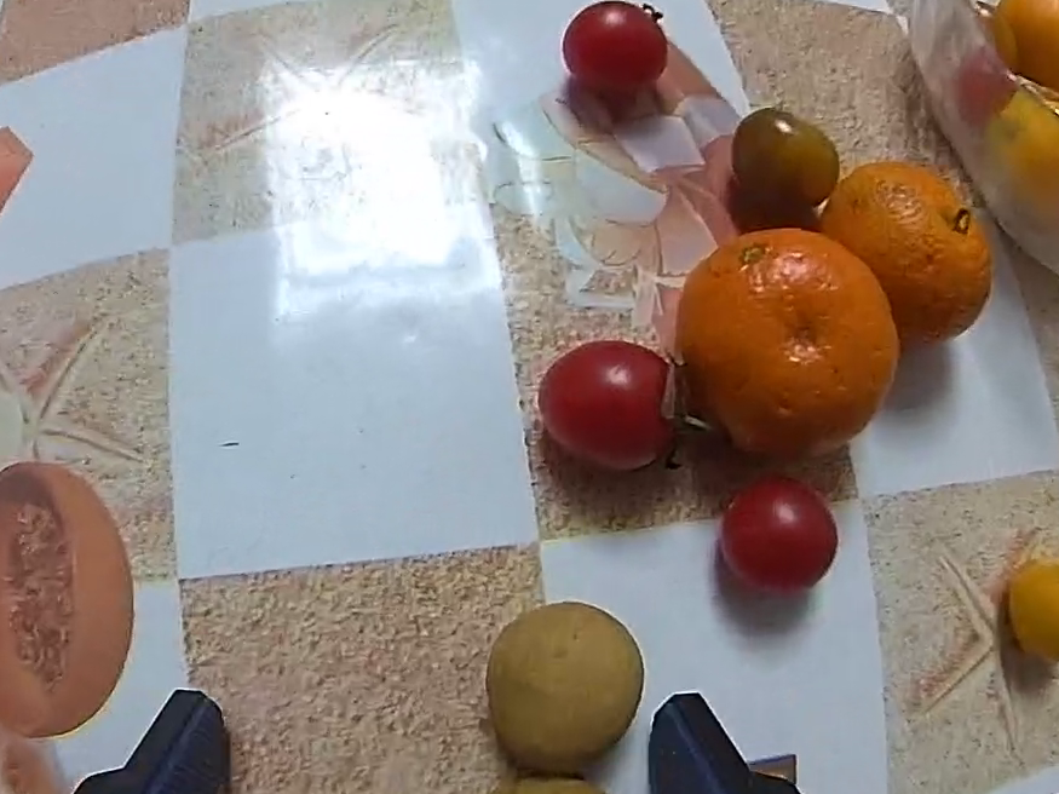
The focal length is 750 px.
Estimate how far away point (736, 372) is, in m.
0.104
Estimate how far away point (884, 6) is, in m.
0.145
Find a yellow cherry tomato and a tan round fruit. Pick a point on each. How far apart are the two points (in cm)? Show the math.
Yellow cherry tomato: pixel (1054, 596), depth ≈ 10.5 cm
Tan round fruit: pixel (563, 666), depth ≈ 10.4 cm
Difference across the image ≈ 10.0 cm
Depth difference = 10.5 - 10.4 = 0.1 cm
Distance = √(difference across the image² + depth difference²) = √(10.0² + 0.1²) = 10.0 cm
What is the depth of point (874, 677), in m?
0.120
